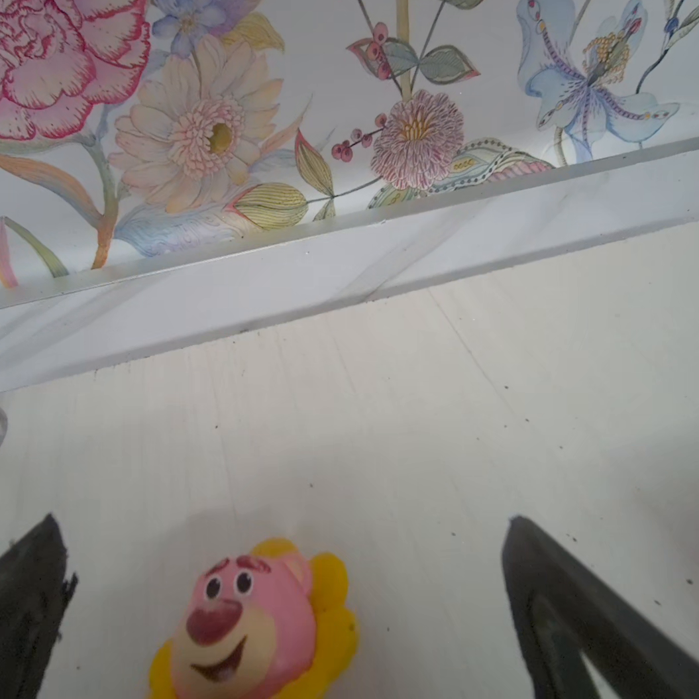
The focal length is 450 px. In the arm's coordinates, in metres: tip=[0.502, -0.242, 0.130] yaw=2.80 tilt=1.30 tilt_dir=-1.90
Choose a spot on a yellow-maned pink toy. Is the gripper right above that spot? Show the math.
Yellow-maned pink toy: pixel (262, 641)
Spot straight below the gripper: (286, 588)
Offset right in the image ~ -0.005 m
Offset up in the image ~ -0.010 m
Image right, in the arm's axes = (cos(yaw), sin(yaw)) = (cos(2.80), sin(2.80)) = (-0.942, 0.335)
Image up, in the arm's axes = (-sin(yaw), cos(yaw)) = (-0.335, -0.942)
Move = offset right * image right + offset up * image up = -0.005 * (-0.942, 0.335) + (-0.010) * (-0.335, -0.942) = (0.008, 0.008) m
Goal = tip + move = (0.502, -0.242) + (0.008, 0.008) = (0.510, -0.234) m
Length of the move = sqrt(0.008**2 + 0.008**2) = 0.011 m
Lined up (within 0.02 m)? 0.011 < 0.02, so yes
